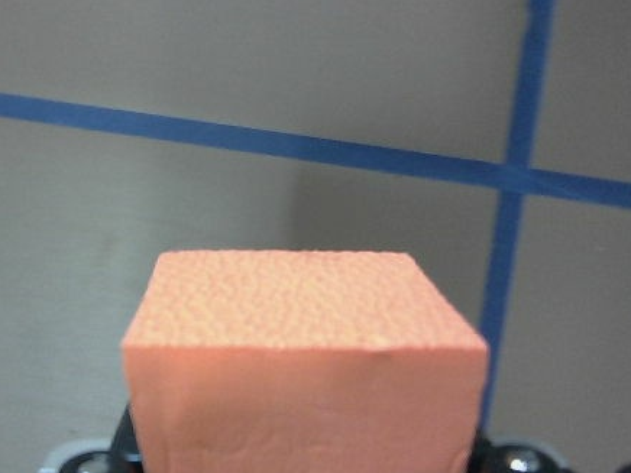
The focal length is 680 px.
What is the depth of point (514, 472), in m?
0.106
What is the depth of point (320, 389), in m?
0.107
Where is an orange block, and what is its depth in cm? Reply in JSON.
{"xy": [307, 382], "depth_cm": 10.7}
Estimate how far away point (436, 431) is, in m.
0.109
